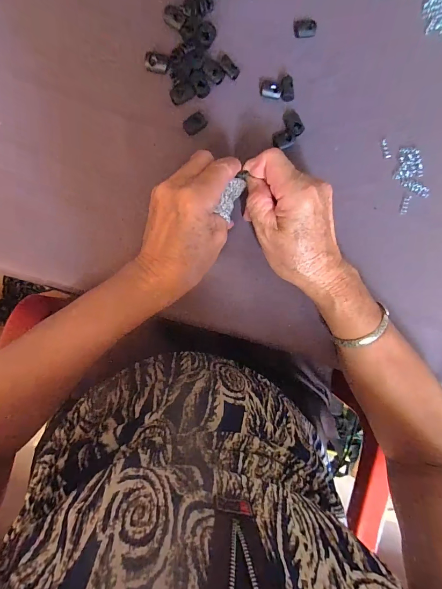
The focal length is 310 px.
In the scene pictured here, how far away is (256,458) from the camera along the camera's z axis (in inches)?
10.10

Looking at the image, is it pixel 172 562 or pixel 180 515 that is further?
pixel 180 515

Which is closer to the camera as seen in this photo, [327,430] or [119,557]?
[119,557]

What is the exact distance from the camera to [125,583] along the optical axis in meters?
0.151

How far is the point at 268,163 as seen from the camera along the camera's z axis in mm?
251

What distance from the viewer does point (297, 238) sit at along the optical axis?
244 millimetres

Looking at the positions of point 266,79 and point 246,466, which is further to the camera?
point 266,79

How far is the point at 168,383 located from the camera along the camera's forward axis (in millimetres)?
305

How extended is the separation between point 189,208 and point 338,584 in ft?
0.838

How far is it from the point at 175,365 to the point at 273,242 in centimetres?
16.6

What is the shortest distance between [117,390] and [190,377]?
0.077 metres

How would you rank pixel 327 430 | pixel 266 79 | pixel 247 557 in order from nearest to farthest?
pixel 247 557 < pixel 266 79 < pixel 327 430

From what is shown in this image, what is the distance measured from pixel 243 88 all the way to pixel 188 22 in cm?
7.6

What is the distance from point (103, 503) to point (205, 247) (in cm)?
18.6

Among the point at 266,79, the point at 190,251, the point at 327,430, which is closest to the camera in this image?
the point at 190,251

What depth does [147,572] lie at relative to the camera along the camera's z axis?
0.158 m

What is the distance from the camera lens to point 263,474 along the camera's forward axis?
0.253 meters

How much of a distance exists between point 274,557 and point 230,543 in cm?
2.8

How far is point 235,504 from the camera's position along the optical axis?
21.3 cm

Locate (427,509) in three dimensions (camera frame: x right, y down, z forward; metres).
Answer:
(0.170, 0.178, 0.253)

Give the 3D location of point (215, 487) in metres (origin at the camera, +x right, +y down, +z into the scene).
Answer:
(-0.004, 0.137, 0.219)

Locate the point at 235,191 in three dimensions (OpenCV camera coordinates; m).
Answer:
(0.013, -0.089, 0.268)

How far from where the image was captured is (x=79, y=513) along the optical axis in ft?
0.621
